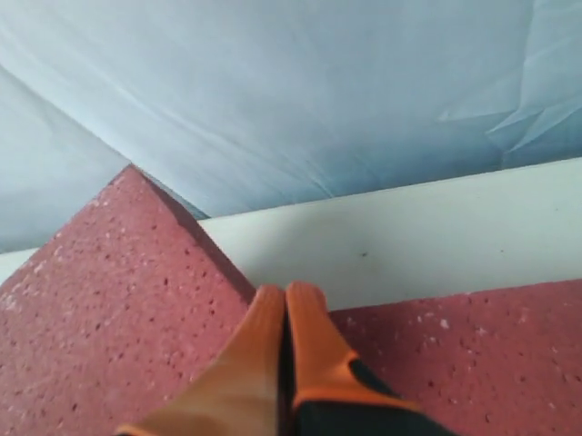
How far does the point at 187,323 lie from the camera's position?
6.44 inches

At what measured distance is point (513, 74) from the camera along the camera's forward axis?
8.96 inches

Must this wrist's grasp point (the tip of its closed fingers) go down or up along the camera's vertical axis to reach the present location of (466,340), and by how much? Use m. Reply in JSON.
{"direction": "down", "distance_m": 0.023}

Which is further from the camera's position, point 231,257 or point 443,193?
point 231,257

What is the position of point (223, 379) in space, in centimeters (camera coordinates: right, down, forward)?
(-1.1, 2.9, 7.3)

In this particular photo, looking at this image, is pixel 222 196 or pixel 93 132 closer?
pixel 93 132

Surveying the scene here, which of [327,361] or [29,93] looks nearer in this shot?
[327,361]

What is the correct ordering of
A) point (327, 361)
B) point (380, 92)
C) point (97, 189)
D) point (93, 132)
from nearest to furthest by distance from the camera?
point (327, 361) < point (380, 92) < point (93, 132) < point (97, 189)

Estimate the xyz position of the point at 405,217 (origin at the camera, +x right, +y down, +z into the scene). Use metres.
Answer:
(0.067, 0.011, 0.259)

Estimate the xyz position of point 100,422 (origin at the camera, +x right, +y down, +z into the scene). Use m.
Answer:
(-0.066, 0.078, 0.158)

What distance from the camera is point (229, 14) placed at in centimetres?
19.6

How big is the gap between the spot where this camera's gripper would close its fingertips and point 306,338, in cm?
3.3

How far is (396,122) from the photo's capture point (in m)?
0.262

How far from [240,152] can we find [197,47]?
89 mm

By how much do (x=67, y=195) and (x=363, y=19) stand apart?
0.856 ft

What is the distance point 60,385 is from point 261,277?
0.427ft

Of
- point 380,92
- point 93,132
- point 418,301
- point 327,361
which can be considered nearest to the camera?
point 327,361

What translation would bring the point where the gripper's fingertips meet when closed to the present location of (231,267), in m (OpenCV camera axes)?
(-0.022, -0.005, 0.057)

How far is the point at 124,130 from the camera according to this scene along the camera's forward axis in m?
0.273

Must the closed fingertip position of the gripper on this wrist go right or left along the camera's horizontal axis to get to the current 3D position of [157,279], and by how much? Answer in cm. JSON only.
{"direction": "left", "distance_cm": 5.1}

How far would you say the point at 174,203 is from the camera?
19.7cm

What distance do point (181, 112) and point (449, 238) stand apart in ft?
0.542

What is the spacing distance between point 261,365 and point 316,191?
25.3cm

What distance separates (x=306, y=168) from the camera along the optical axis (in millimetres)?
305

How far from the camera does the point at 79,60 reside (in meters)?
0.222

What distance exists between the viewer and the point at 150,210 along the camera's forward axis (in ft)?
0.625

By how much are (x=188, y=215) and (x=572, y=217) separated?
190 millimetres
